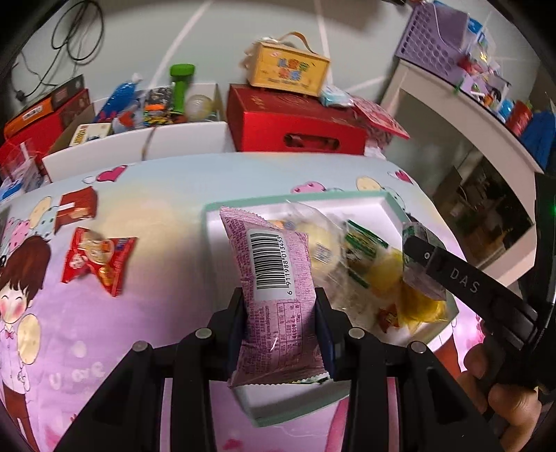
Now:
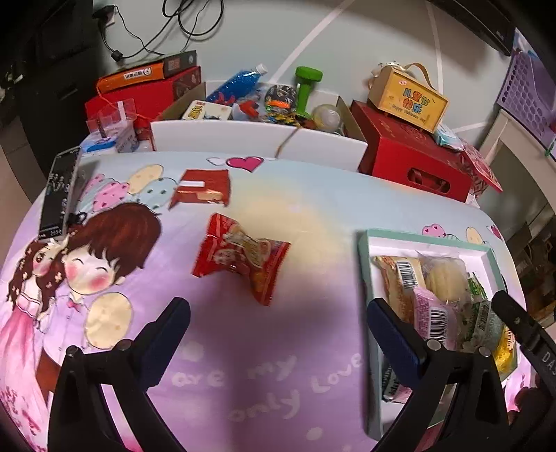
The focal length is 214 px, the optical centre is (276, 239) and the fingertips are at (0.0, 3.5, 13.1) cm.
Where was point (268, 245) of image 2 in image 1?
[110, 243]
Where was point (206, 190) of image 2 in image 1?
[75, 208]
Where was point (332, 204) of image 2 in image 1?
[185, 190]
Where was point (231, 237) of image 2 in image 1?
[80, 244]
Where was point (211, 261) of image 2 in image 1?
[70, 268]
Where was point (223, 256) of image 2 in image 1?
[75, 261]
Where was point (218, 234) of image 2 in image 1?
[77, 244]
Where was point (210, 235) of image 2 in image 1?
[72, 247]
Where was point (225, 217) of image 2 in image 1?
[82, 228]
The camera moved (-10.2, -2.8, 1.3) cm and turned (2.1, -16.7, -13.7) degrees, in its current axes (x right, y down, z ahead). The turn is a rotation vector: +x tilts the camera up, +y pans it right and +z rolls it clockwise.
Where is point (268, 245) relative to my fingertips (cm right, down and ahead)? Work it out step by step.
Match in image 1: (110, 243)
Lens distortion: too large to triangulate
Estimated depth ≈ 19.9 cm
Right of the camera = (x - centre x) · depth / focal length = (268 - 276) · 19.9 / 214 = -0.7 cm
Down from the camera = (y - centre y) · depth / focal length = (245 - 239) · 19.9 / 214 = 0.6 cm
Offset = (right, down, depth) - fingertips = (-0.7, 0.6, 19.9) - (0.0, 3.5, 13.1) = (-0.7, -2.9, 6.8) cm
Between the fingers? no
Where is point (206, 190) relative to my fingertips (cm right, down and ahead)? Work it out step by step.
Match in image 1: (75, 208)
Lens distortion: too large to triangulate
Estimated depth ≈ 24.2 cm
Right of the camera ≈ -8.4 cm
Down from the camera ≈ -5.9 cm
Offset = (right, down, depth) - fingertips = (-8.4, -5.9, 24.2) - (0.0, 3.5, 13.1) = (-8.4, -9.4, 11.1) cm
Between the fingers? no
